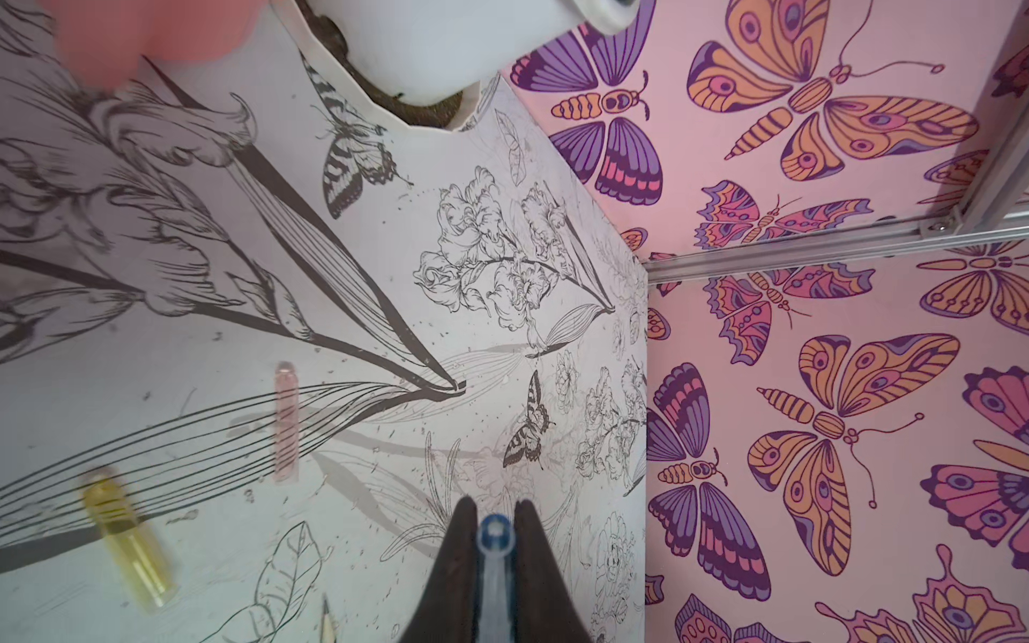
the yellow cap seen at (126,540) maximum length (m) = 0.055
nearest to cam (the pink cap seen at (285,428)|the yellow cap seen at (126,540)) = yellow cap
